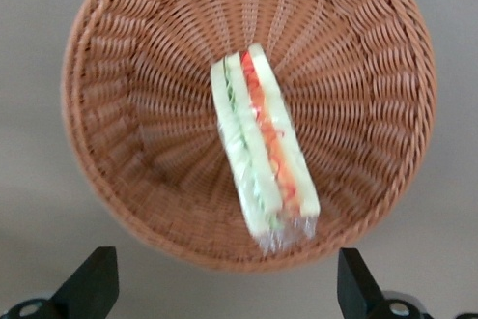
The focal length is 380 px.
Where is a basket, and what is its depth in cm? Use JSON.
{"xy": [140, 43], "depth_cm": 32.5}
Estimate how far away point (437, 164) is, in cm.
36.2
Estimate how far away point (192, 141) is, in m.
0.340
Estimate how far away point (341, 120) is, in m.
0.339
